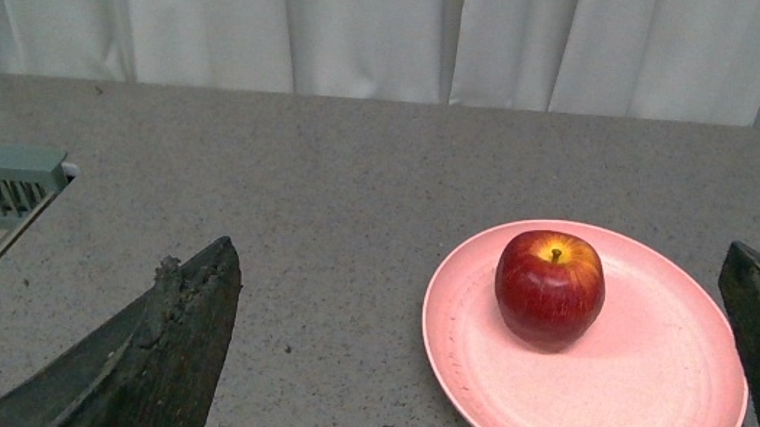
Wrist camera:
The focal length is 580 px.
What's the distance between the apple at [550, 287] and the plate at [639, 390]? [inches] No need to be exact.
Around 4 in.
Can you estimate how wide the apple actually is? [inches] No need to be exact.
Around 3 in.
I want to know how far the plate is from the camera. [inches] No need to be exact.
Around 16 in.
